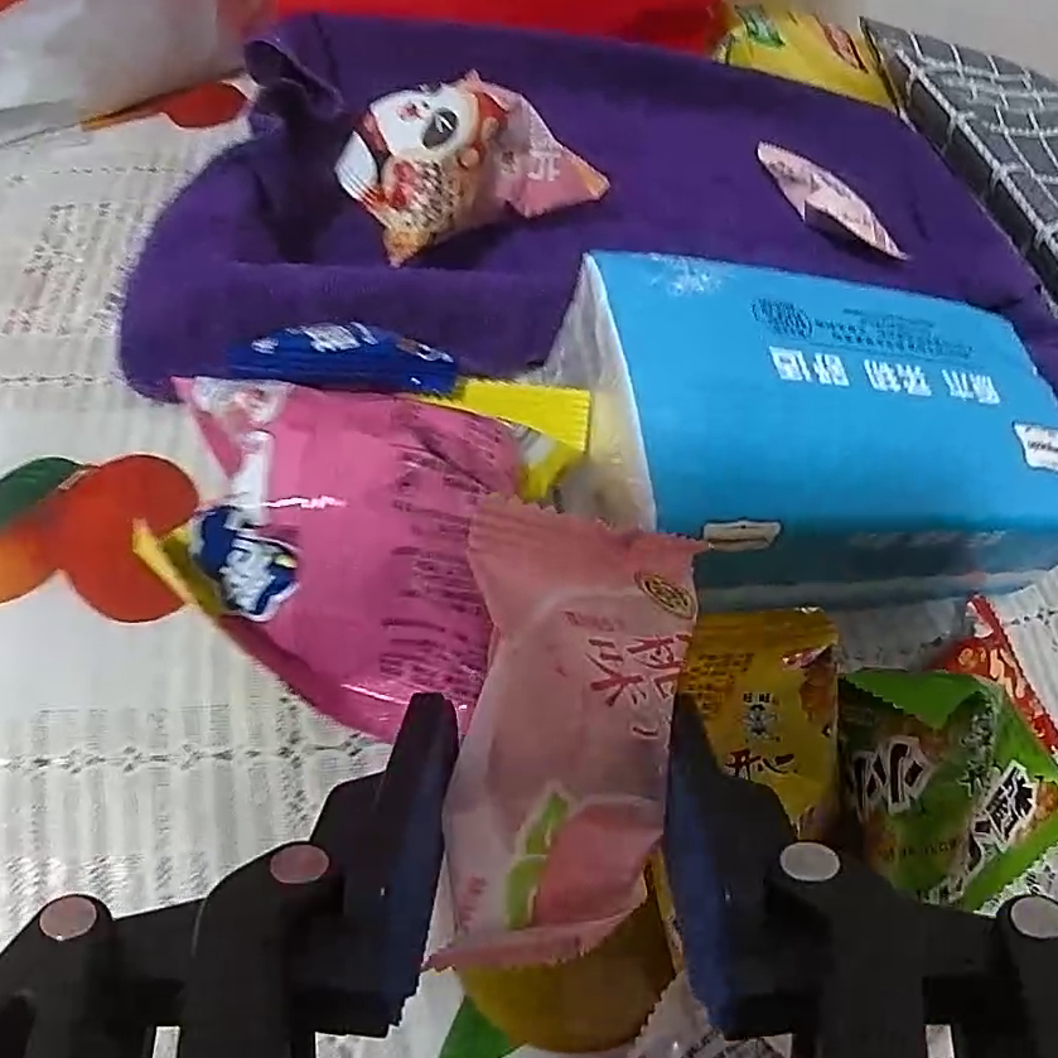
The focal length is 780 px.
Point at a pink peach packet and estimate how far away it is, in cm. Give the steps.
Pixel: (559, 786)
Edges: (466, 733), (666, 752)
Size in pixels = sqrt((666 - 466)^2 + (752 - 733)^2) = 201 px
Actual size: about 2.6 cm
Depth = focal length * actual size / size in pixels = 780 * 2.6 / 201 = 10.1 cm
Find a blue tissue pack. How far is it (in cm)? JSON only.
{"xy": [853, 444], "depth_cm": 17.3}
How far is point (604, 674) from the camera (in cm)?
9.7
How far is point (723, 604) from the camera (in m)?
0.191
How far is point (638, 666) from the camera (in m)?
0.100
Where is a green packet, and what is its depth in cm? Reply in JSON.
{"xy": [951, 786], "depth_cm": 13.5}
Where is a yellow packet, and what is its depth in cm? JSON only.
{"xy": [790, 46], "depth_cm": 37.6}
